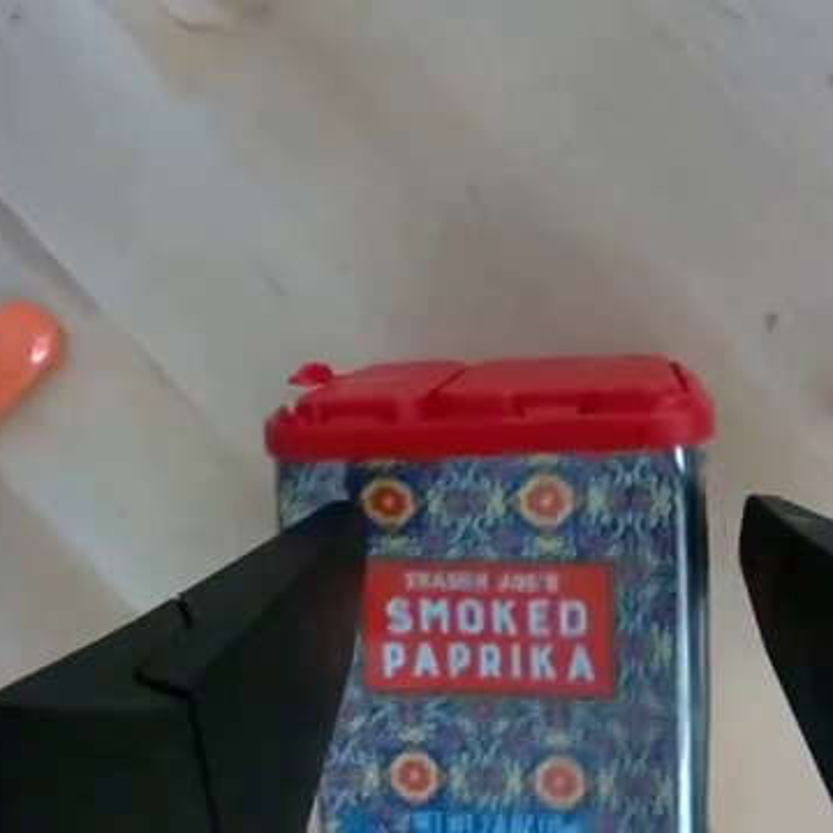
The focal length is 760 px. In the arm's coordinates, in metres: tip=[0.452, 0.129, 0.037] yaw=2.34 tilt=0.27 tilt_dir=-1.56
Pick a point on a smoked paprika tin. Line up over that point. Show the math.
Smoked paprika tin: at (514, 463)
Going straight down, the gripper lands at: (569, 539)
Gap right in the picture: about -0.007 m
Gap up in the picture: about 0.013 m
Picture right, in the arm's axes = (cos(yaw), sin(yaw)) = (cos(2.34), sin(2.34)) = (-0.696, 0.718)
Picture up, in the arm's axes = (-sin(yaw), cos(yaw)) = (-0.718, -0.696)
Move = gap right * picture right + gap up * picture up = -0.007 * (-0.696, 0.718) + 0.013 * (-0.718, -0.696) = (-0.004, -0.014) m
Goal = tip + move = (0.452, 0.129) + (-0.004, -0.014) = (0.448, 0.115) m
Distance to move = sqrt((-0.004)^2 + (-0.014)^2) = 0.015 m
Lined up already (within 0.02 m)? 0.015 < 0.02, so yes
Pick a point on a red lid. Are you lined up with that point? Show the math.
Red lid: at (602, 403)
Going straight down, the gripper lands at: (569, 539)
Gap right in the picture: about 0.004 m
Gap up in the picture: about 0.021 m
Picture right, in the arm's axes = (cos(yaw), sin(yaw)) = (cos(2.34), sin(2.34)) = (-0.696, 0.718)
Picture up, in the arm's axes = (-sin(yaw), cos(yaw)) = (-0.718, -0.696)
Move = gap right * picture right + gap up * picture up = 0.004 * (-0.696, 0.718) + 0.021 * (-0.718, -0.696) = (-0.018, -0.012) m
Goal = tip + move = (0.452, 0.129) + (-0.018, -0.012) = (0.434, 0.117) m
Distance to move = sqrt((-0.018)^2 + (-0.012)^2) = 0.022 m
Lined up (within 0.02 m)? 0.022 >= 0.02, so no
